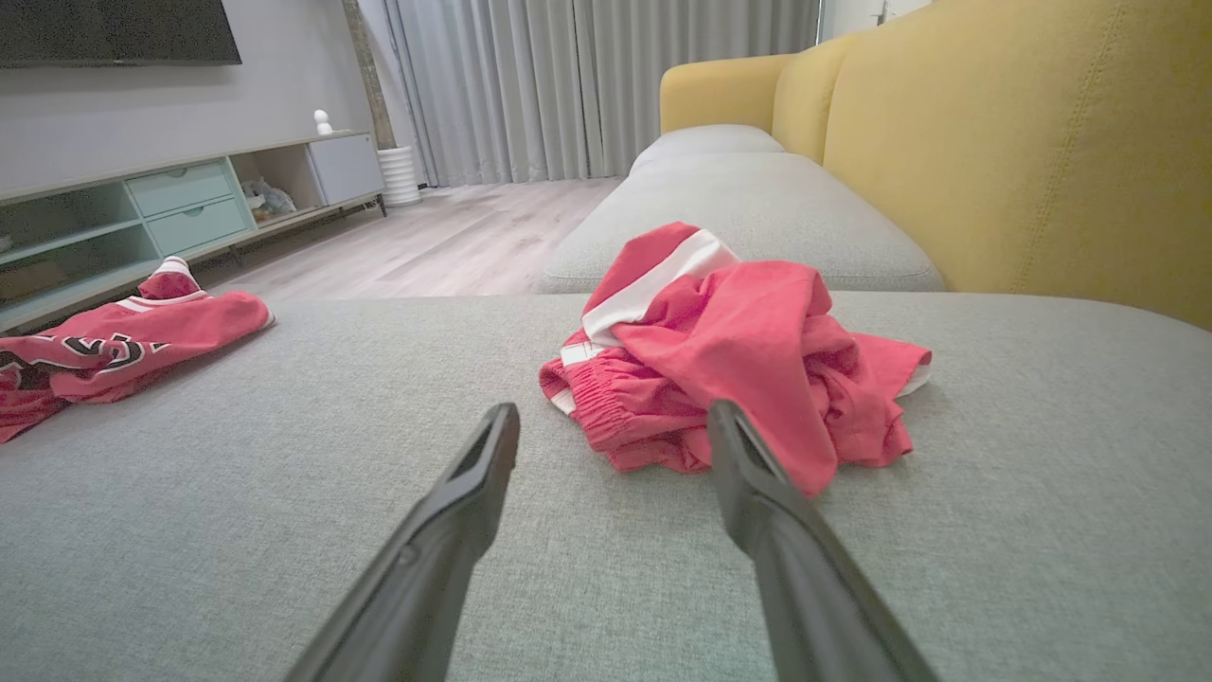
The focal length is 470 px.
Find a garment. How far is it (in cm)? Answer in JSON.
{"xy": [708, 328], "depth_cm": 20.0}
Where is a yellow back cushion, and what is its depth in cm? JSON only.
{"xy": [1020, 126], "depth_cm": 48.6}
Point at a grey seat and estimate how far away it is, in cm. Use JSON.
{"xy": [208, 498], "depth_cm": 24.6}
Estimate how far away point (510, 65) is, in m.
3.32
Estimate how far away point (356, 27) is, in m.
2.77
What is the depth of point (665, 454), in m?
0.22
